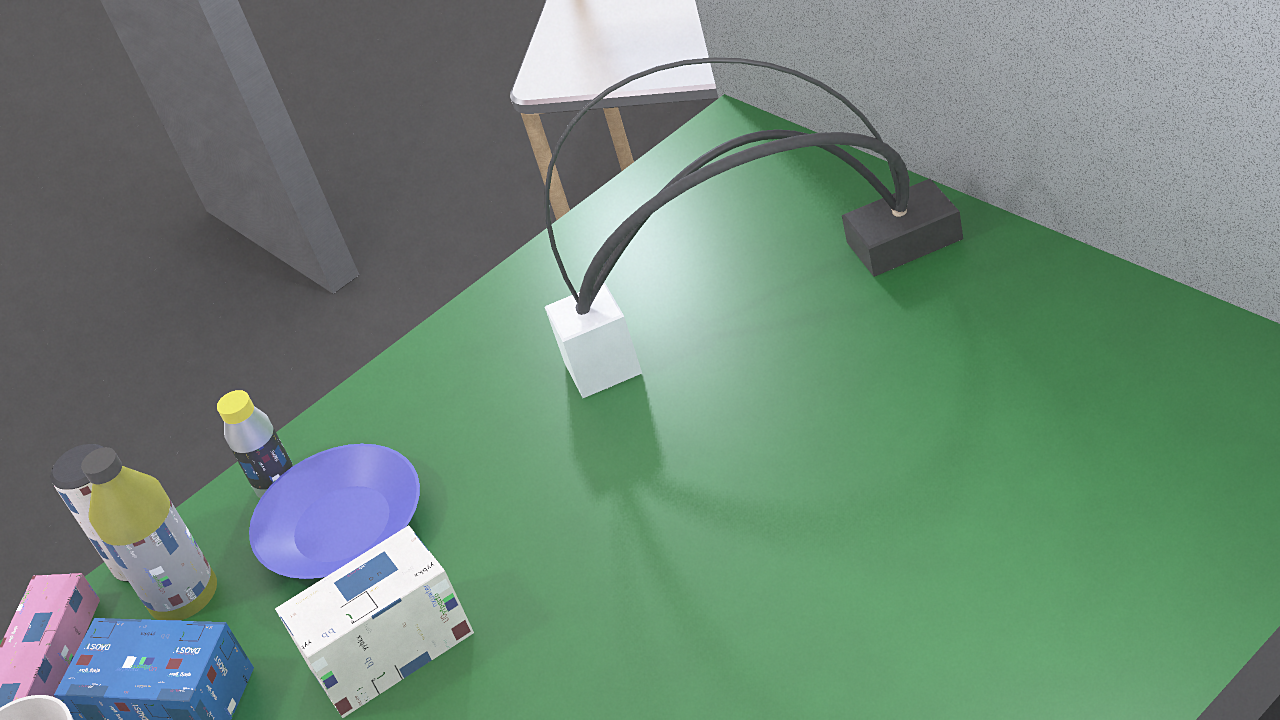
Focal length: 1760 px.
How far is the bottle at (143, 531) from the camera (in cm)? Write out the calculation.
Actual span ≈ 6.4 cm
Edges: (110, 553), (176, 512)
Apparent span = √((176 − 110)² + (553 − 512)²) = 78 px
Depth = focal length × actual span ÷ apparent span = 1760 × 6.4 ÷ 78 = 144.4 cm
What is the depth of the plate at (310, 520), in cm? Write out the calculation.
Actual span ≈ 15.9 cm
Edges: (255, 555), (408, 460)
Apparent span = √((408 − 255)² + (555 − 460)²) = 180 px
Depth = focal length × actual span ÷ apparent span = 1760 × 15.9 ÷ 180 = 155.5 cm
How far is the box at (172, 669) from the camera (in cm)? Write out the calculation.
Actual span ≈ 14.9 cm
Edges: (68, 669), (253, 669)
Apparent span = 253 − 68 = 185 px
Depth = focal length × actual span ÷ apparent span = 1760 × 14.9 ÷ 185 = 141.8 cm
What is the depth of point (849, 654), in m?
1.361
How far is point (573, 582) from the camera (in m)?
1.480
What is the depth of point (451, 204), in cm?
353.3
